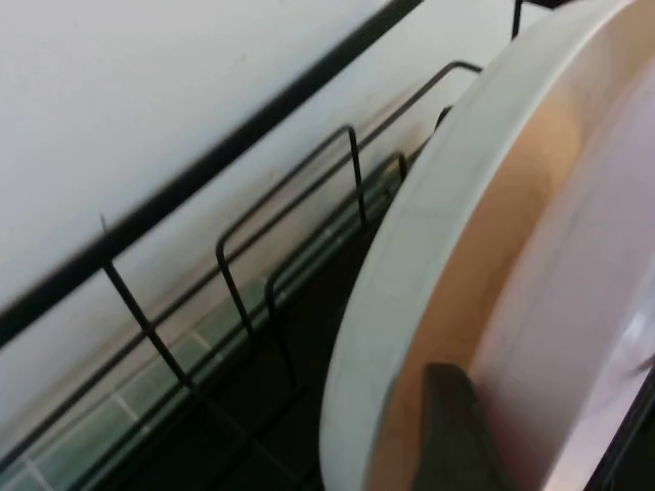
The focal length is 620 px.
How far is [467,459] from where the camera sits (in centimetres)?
8.1

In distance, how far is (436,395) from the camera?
0.327 ft

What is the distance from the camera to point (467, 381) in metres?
0.104

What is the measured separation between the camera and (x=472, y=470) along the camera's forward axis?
7.9 cm

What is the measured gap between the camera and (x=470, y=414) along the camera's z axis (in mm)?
93
